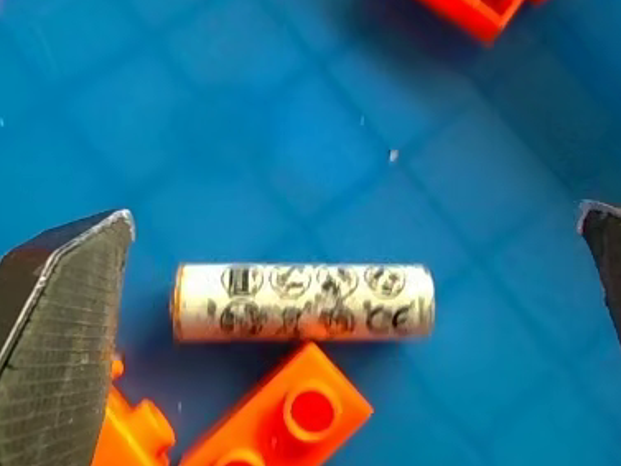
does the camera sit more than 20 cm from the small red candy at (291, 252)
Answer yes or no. Not in the image.
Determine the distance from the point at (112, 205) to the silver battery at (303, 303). Roughly 4.4 cm.
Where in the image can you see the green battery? Not in view.
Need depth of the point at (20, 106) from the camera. Roughly 12.8 cm.
